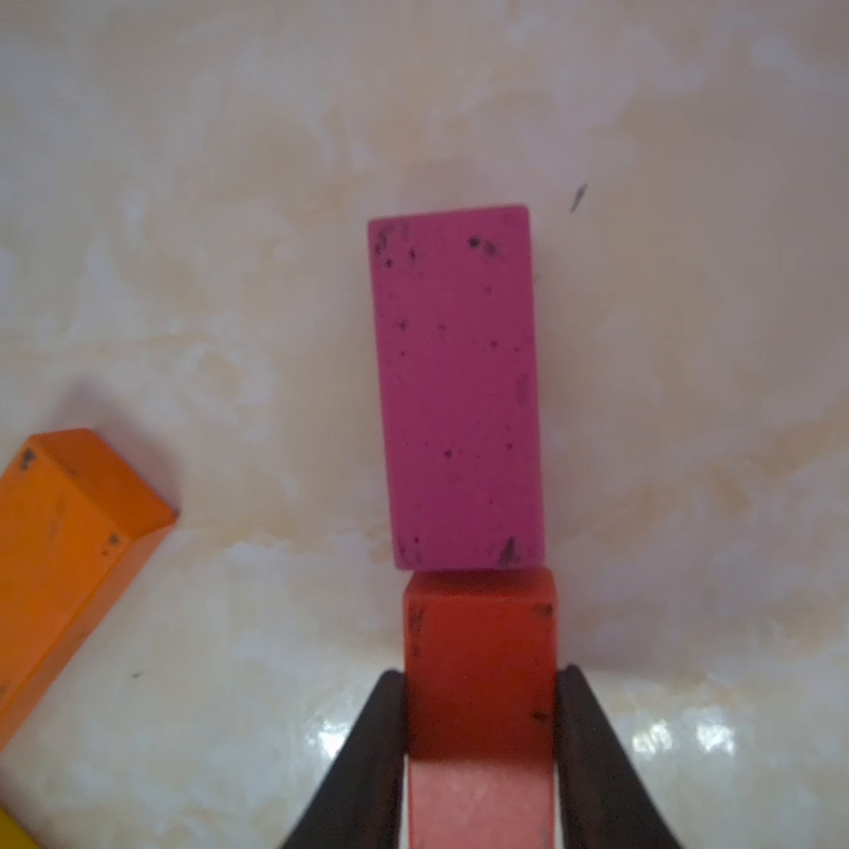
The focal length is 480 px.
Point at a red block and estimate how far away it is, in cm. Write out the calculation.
Pixel: (481, 646)
Edges: (407, 707), (555, 707)
Apparent size = 555 - 407 = 148 px
Real size ≈ 2.7 cm
Depth = focal length * real size / apparent size = 480 * 2.7 / 148 = 8.8 cm
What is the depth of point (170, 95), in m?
0.099
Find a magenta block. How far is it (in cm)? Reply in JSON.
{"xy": [457, 381], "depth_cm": 8.6}
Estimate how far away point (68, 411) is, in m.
0.109
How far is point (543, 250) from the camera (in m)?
0.095
